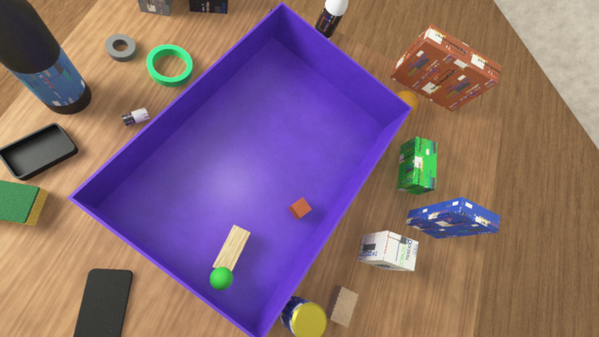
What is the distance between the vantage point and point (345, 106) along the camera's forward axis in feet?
2.770

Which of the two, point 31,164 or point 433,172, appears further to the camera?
point 433,172

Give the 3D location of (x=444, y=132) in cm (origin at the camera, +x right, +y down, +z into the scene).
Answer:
(42.2, -10.4, 91.4)

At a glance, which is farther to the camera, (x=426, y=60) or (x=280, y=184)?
(x=426, y=60)

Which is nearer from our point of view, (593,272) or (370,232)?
(370,232)

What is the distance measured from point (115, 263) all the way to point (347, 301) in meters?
0.473

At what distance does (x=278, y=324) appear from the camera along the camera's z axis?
2.145 feet

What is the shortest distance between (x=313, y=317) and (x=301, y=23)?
0.641 m

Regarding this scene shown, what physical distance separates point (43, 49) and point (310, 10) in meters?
1.821

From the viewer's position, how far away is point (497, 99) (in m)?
2.267

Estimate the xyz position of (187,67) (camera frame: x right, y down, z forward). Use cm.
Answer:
(-26.2, -23.5, 73.3)

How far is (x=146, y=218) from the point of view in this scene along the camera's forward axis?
0.640 meters

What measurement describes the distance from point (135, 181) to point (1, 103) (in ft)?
4.263

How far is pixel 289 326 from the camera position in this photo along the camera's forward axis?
0.567m

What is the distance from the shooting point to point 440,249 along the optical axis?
80.5 cm

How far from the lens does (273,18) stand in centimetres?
74.9

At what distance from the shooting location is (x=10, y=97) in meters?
1.433
